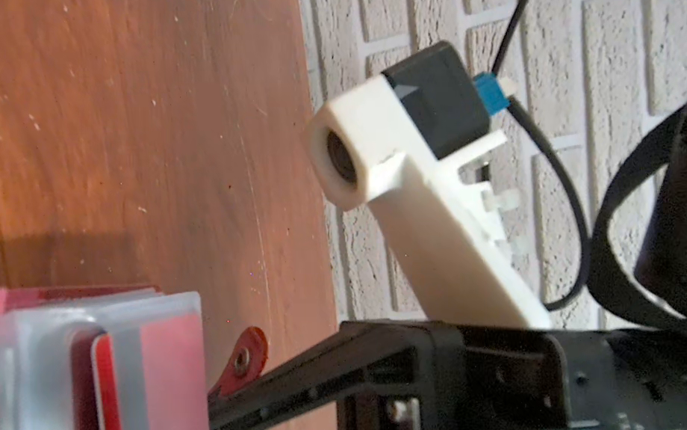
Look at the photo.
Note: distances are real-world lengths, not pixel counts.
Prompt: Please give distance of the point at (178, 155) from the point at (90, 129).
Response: About 5.9 centimetres

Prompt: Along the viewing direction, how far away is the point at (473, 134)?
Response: About 17.2 centimetres

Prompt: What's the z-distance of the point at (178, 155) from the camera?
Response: About 18.9 centimetres

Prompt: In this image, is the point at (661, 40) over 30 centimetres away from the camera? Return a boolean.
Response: True

